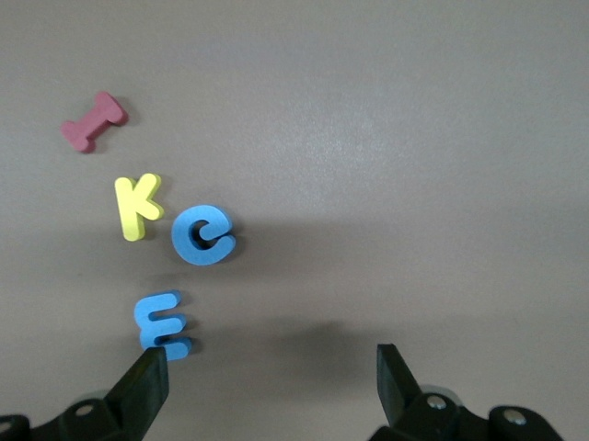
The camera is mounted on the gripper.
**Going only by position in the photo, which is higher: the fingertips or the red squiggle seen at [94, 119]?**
the red squiggle seen at [94, 119]

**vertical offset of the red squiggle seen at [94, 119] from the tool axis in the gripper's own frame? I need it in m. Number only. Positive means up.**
0.109

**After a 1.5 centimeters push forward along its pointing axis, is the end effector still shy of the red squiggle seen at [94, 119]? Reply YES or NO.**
YES

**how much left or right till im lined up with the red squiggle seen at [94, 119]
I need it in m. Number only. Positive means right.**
-0.092

